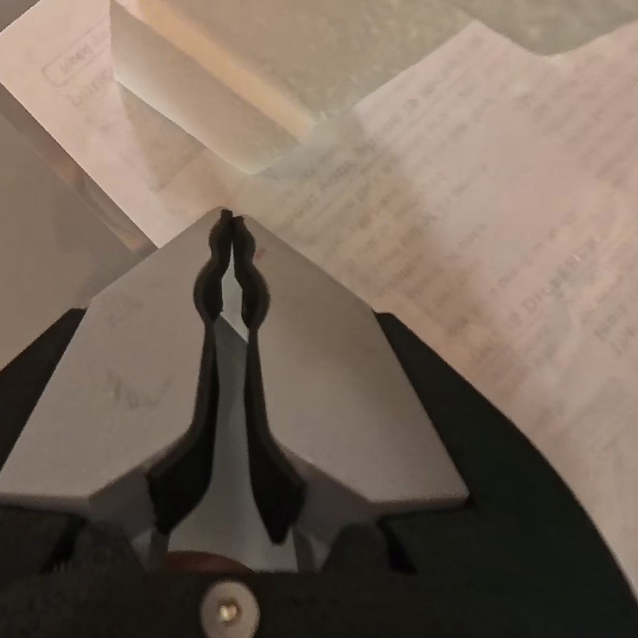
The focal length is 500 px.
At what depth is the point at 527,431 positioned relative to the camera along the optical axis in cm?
17.9

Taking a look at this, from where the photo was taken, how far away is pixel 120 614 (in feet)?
0.166

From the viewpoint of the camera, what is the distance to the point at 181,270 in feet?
0.337

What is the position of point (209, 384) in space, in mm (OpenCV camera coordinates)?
(-20, 11, 85)

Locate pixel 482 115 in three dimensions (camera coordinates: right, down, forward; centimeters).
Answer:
(5.3, -7.0, 17.3)

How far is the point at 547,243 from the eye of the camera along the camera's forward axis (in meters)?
0.183

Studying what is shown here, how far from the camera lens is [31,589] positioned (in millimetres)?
51

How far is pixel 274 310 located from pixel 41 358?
43 millimetres

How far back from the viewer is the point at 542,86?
0.587ft

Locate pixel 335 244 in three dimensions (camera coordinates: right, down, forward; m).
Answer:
(0.003, -0.025, 0.161)

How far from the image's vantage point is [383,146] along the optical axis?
0.163 metres

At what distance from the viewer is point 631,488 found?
194 mm

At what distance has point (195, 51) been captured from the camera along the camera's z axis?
0.086 meters
